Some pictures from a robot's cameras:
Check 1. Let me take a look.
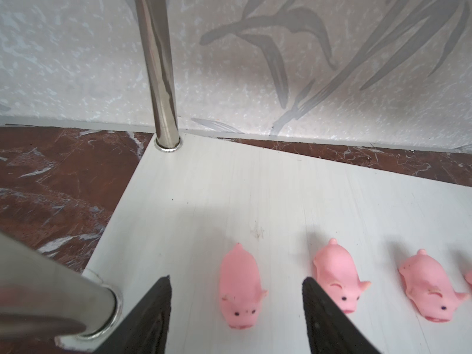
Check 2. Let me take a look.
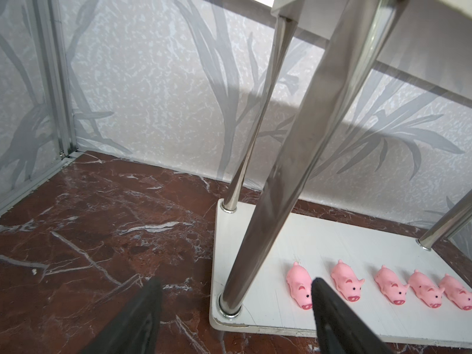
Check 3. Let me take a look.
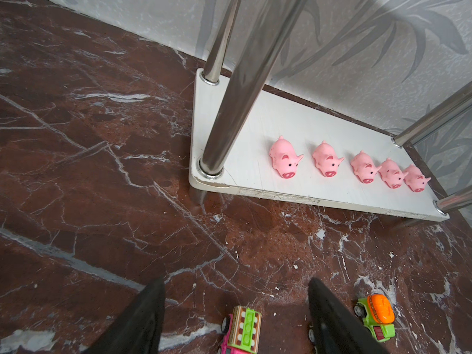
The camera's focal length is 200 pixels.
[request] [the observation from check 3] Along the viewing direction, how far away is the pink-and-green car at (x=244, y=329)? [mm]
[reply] About 179 mm.
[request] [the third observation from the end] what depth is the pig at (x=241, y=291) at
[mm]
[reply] That's 134 mm.
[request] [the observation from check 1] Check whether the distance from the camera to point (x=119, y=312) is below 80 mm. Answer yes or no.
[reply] No
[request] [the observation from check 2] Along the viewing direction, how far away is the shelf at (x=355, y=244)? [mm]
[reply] It's about 380 mm away.
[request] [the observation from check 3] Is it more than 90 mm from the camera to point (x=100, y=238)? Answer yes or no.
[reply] Yes
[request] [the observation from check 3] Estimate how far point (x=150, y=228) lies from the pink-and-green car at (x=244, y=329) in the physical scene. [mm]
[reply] Roughly 135 mm.
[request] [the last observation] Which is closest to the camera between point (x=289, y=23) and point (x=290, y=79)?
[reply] Point (x=289, y=23) is nearer the lens.
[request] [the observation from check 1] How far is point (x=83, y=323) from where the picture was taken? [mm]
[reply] The camera is 116 mm from point (x=83, y=323).
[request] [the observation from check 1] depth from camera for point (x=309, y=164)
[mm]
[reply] Its depth is about 248 mm.
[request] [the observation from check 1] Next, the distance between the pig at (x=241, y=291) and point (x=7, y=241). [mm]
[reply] 116 mm or so.
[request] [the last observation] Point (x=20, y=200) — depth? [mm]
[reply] It's roughly 196 mm from the lens.
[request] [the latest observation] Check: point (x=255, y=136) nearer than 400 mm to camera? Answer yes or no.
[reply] Yes
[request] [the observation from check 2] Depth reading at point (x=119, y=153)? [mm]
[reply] About 539 mm.
